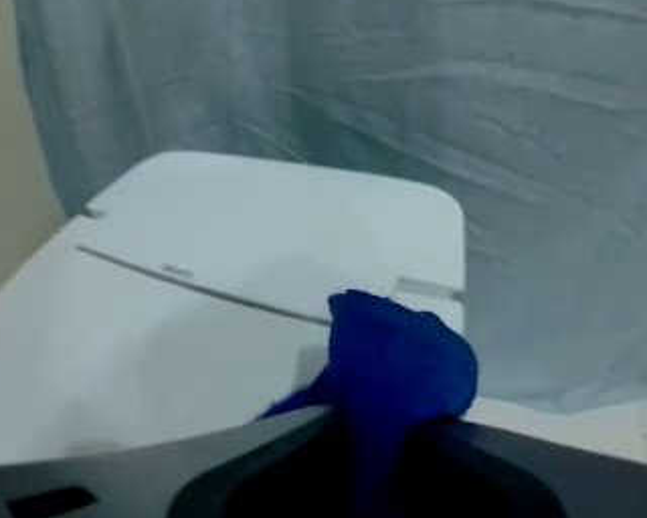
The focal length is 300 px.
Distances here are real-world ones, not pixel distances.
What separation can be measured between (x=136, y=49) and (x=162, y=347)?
0.523 m

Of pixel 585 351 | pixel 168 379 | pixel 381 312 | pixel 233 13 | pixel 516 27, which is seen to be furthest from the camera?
pixel 585 351

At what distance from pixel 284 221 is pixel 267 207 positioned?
27 mm

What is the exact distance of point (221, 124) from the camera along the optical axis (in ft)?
1.508

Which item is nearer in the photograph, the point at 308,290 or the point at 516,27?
the point at 308,290

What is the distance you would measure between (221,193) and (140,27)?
383 mm

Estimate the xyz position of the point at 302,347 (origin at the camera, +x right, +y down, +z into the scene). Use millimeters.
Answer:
(-13, 53, 181)

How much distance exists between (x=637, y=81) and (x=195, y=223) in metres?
0.520

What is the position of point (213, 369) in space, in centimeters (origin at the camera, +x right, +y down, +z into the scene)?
(-6.6, 6.5, 17.4)

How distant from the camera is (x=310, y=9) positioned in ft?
1.024

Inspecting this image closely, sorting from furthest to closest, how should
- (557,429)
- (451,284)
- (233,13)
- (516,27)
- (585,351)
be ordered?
1. (557,429)
2. (585,351)
3. (233,13)
4. (516,27)
5. (451,284)

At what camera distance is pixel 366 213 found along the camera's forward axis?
269mm

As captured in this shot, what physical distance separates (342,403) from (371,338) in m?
0.026

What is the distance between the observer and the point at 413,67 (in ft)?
1.028

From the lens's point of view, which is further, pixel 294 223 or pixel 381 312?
pixel 294 223

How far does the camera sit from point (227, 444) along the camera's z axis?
0.071 m

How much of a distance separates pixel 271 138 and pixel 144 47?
28.1 centimetres

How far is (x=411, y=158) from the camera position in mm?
381

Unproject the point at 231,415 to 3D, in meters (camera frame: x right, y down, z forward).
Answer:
(-0.051, 0.083, 0.154)

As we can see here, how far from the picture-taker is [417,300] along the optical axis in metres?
0.199

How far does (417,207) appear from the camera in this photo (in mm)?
272

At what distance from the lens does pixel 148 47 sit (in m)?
0.419

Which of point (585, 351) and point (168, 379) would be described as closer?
point (168, 379)
